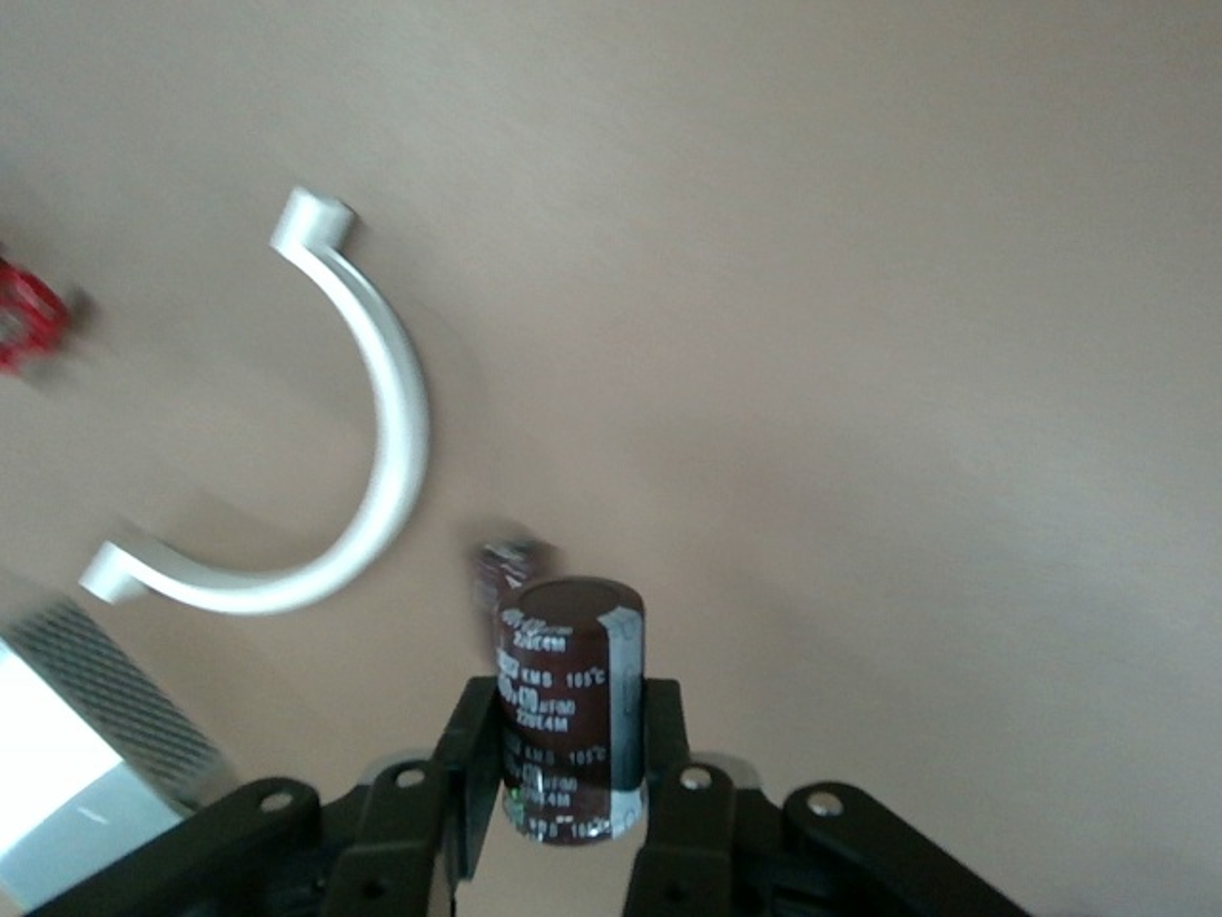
camera-to-capacitor distance = 140 mm
true width of the capacitor = 28 mm
the capacitor real-world length = 52 mm
